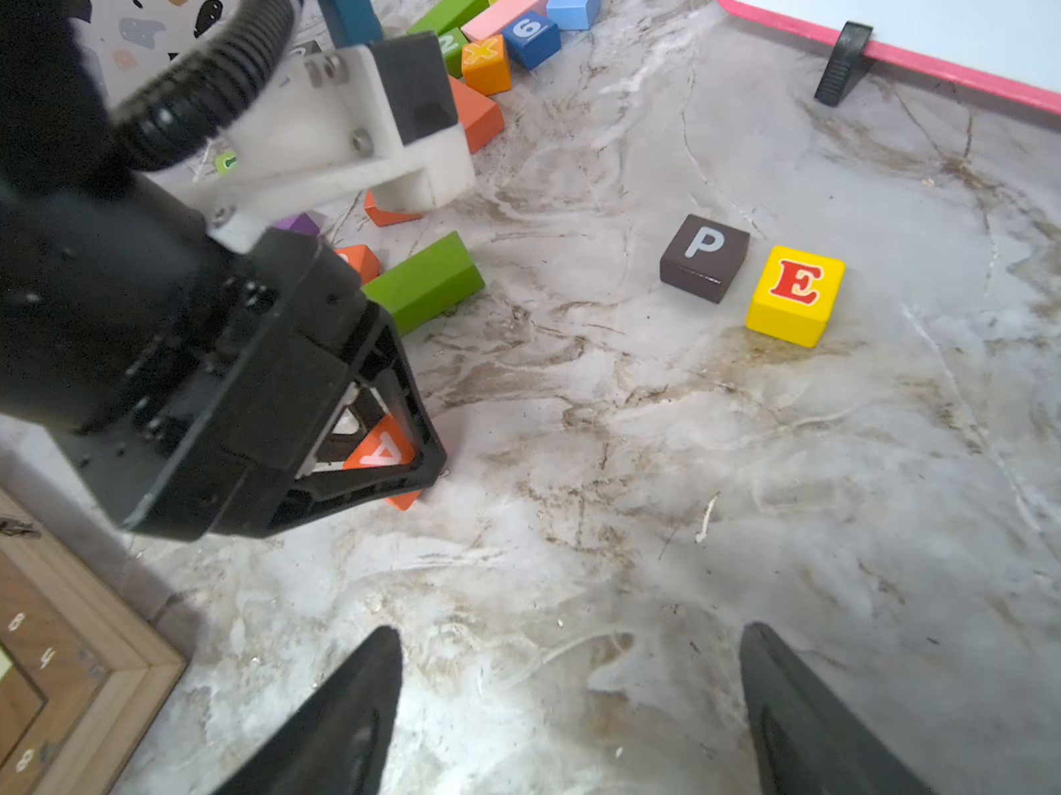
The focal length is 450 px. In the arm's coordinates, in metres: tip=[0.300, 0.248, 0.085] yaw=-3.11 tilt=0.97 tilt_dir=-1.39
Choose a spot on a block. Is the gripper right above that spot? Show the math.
Block: at (702, 258)
Going straight down, the gripper lands at: (617, 651)
Gap right in the picture ≈ 0.046 m
Gap up in the picture ≈ 0.143 m
Picture right, in the arm's axes = (cos(yaw), sin(yaw)) = (cos(-3.11), sin(-3.11)) = (-1.000, -0.032)
Picture up, in the arm's axes = (-sin(yaw), cos(yaw)) = (0.032, -1.000)
Move = gap right * picture right + gap up * picture up = 0.046 * (-1.000, -0.032) + 0.143 * (0.032, -1.000) = (-0.041, -0.144) m
Target = tip + move = (0.300, 0.248) + (-0.041, -0.144) = (0.259, 0.104) m
Length of the move = sqrt((-0.041)^2 + (-0.144)^2) = 0.150 m
Lined up (within 0.02 m)? 0.150 >= 0.02, so no
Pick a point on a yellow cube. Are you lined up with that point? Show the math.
Yellow cube: at (795, 296)
Going straight down, the gripper lands at: (617, 651)
Gap right in the picture ≈ 0.078 m
Gap up in the picture ≈ 0.115 m
Picture right, in the arm's axes = (cos(yaw), sin(yaw)) = (cos(-3.11), sin(-3.11)) = (-1.000, -0.032)
Picture up, in the arm's axes = (-sin(yaw), cos(yaw)) = (0.032, -1.000)
Move = gap right * picture right + gap up * picture up = 0.078 * (-1.000, -0.032) + 0.115 * (0.032, -1.000) = (-0.074, -0.117) m
Target = tip + move = (0.300, 0.248) + (-0.074, -0.117) = (0.226, 0.131) m
Length of the move = sqrt((-0.074)^2 + (-0.117)^2) = 0.138 m
Lined up (within 0.02 m)? 0.138 >= 0.02, so no
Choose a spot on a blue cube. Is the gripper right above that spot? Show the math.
Blue cube: at (534, 42)
Going straight down, the gripper lands at: (617, 651)
Gap right in the picture ≈ -0.039 m
Gap up in the picture ≈ 0.332 m
Picture right, in the arm's axes = (cos(yaw), sin(yaw)) = (cos(-3.11), sin(-3.11)) = (-1.000, -0.032)
Picture up, in the arm's axes = (-sin(yaw), cos(yaw)) = (0.032, -1.000)
Move = gap right * picture right + gap up * picture up = -0.039 * (-1.000, -0.032) + 0.332 * (0.032, -1.000) = (0.050, -0.331) m
Target = tip + move = (0.300, 0.248) + (0.050, -0.331) = (0.350, -0.083) m
Length of the move = sqrt(0.050^2 + (-0.331)^2) = 0.335 m
Lined up (within 0.02 m)? 0.335 >= 0.02, so no
